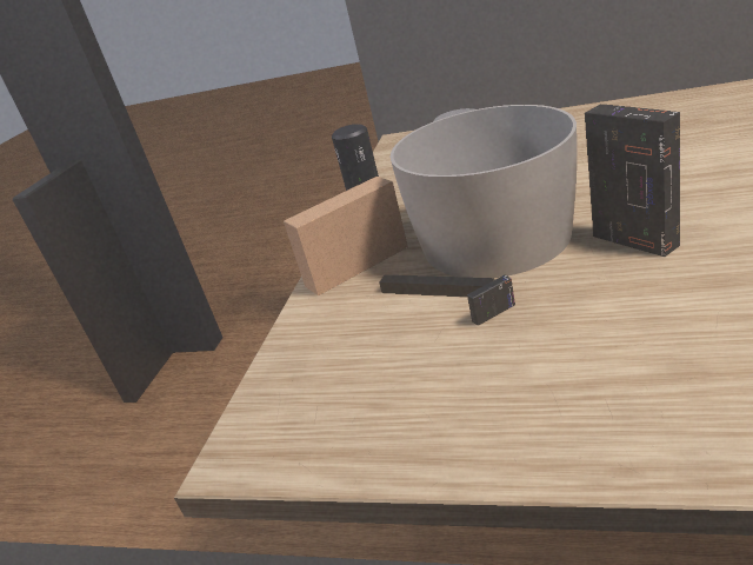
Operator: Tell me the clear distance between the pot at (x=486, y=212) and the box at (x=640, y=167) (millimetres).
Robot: 10 mm
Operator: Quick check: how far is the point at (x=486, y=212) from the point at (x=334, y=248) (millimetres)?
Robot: 206 mm
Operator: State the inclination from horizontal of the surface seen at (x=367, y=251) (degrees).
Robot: 90 deg
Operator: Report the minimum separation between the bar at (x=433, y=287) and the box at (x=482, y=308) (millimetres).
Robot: 20 mm
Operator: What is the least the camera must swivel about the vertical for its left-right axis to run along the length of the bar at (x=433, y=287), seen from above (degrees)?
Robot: 24 deg
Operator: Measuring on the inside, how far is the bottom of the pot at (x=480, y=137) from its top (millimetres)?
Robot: 137 mm
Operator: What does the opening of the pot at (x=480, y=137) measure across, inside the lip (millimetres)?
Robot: 212 mm
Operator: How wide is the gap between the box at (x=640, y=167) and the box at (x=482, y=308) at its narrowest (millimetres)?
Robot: 160 mm
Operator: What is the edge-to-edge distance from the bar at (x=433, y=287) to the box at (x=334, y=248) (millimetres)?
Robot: 57 mm
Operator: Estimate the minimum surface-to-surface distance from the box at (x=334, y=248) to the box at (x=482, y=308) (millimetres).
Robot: 202 mm
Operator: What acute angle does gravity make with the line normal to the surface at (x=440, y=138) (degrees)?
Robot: 86 deg
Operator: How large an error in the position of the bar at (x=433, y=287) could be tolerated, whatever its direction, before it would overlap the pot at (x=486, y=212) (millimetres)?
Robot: 19 mm
